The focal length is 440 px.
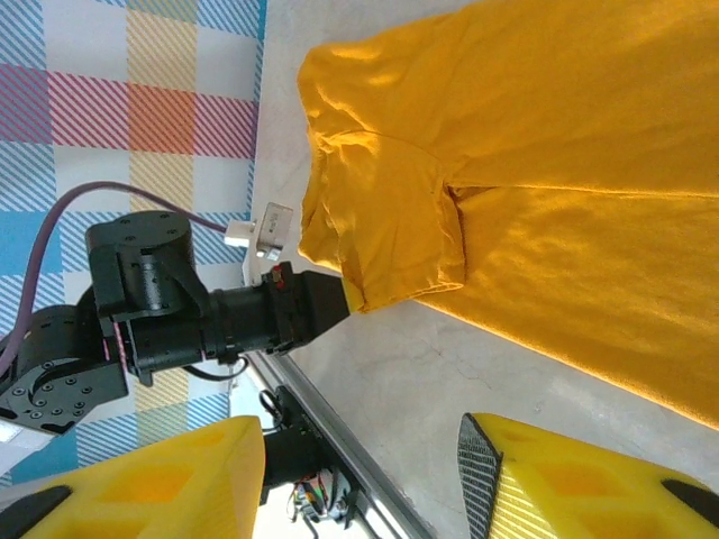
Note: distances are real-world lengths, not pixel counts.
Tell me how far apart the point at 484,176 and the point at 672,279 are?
0.120m

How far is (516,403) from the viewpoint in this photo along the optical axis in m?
0.290

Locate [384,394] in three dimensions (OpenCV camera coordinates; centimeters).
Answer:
(2.9, 11.6, 41.3)

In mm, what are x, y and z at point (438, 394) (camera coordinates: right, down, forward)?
(67, 99, 351)

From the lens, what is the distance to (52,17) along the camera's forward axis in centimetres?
51.5

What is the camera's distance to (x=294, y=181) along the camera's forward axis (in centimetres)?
54.1

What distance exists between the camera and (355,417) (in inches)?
18.04

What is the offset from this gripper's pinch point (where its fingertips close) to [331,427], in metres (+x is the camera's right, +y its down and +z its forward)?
(-0.027, 0.142, 0.407)

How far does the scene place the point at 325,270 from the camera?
0.493 meters

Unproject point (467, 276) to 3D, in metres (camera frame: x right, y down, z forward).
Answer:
(0.080, 0.004, 0.311)

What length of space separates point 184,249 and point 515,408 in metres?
0.255

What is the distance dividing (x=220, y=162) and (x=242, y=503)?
0.657m

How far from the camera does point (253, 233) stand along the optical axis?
0.394m

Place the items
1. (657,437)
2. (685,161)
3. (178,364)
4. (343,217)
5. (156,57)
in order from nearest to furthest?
(685,161) → (657,437) → (178,364) → (343,217) → (156,57)

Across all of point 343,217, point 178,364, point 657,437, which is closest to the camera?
point 657,437

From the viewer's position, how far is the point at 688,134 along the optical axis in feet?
0.645

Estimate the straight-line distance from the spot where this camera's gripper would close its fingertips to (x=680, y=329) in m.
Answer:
0.189

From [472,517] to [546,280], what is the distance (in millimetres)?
201

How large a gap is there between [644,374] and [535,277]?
0.076 metres

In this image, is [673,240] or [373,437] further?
[373,437]

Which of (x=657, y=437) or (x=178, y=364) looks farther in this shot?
(x=178, y=364)

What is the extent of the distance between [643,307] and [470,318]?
0.113 m

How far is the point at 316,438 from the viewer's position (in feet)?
1.704

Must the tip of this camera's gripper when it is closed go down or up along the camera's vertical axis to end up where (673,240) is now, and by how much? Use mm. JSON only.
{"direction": "up", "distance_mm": 49}

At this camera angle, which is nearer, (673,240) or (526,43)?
(673,240)

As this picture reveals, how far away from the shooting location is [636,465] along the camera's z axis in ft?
0.218

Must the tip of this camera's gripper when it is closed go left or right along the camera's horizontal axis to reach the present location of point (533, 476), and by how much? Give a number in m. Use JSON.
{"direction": "right", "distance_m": 0.025}
